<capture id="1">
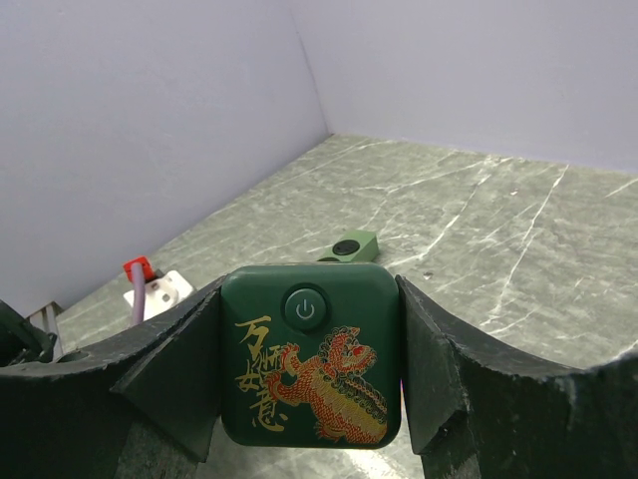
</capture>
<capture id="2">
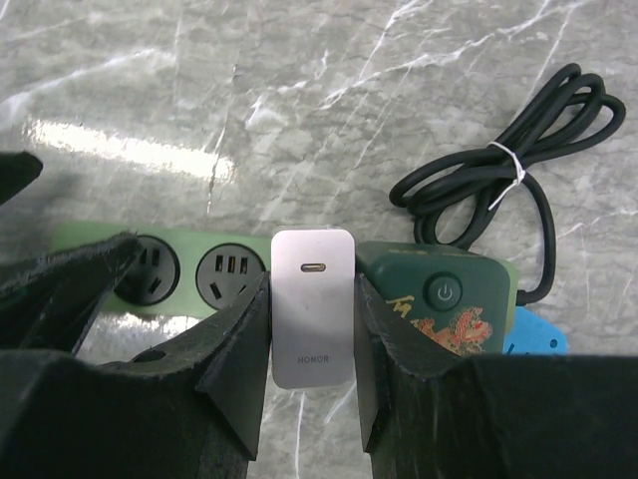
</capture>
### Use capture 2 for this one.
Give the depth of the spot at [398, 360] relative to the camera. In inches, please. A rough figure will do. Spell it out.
three inches

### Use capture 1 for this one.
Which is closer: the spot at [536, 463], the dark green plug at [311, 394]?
the spot at [536, 463]

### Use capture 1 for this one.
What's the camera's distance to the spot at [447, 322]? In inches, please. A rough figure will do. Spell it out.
four inches

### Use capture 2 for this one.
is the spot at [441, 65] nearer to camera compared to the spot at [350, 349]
no

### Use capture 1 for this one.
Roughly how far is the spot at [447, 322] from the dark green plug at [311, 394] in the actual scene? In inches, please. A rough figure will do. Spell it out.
two inches

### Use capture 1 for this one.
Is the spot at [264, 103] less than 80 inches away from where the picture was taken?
yes

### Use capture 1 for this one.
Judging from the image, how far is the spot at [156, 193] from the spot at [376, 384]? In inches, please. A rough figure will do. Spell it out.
thirty-one inches

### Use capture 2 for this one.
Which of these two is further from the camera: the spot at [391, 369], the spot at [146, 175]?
the spot at [146, 175]

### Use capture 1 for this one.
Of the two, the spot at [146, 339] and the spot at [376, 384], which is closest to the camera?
the spot at [146, 339]

